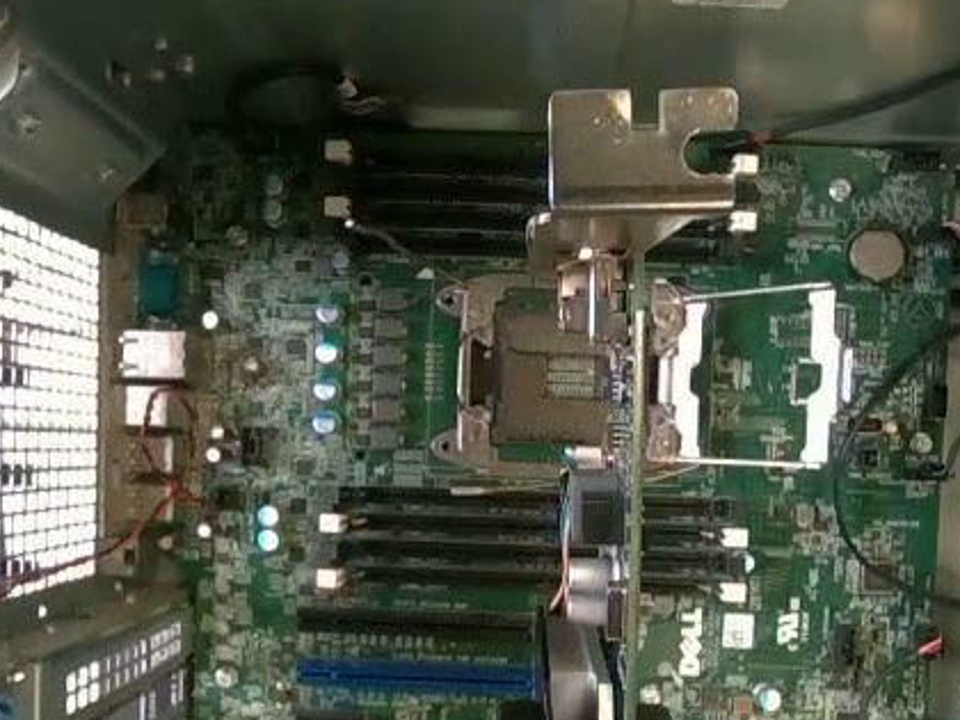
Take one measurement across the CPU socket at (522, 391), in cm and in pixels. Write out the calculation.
Real size: about 7.5 cm
Edges: (520, 473), (526, 275)
Size in the image = sqrt((526 - 520)^2 + (473 - 275)^2) = 198 px
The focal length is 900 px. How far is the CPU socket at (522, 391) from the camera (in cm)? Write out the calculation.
Distance from the camera = focal length * real size / size in the image = 900 * 7.5 / 198 = 34.1 cm
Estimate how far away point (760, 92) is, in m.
0.29
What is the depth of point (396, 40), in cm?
26.9
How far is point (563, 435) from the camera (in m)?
0.34
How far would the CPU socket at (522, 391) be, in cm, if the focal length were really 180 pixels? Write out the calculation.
Distance from the camera = focal length * real size / size in the image = 180 * 7.5 / 198 = 6.8 cm
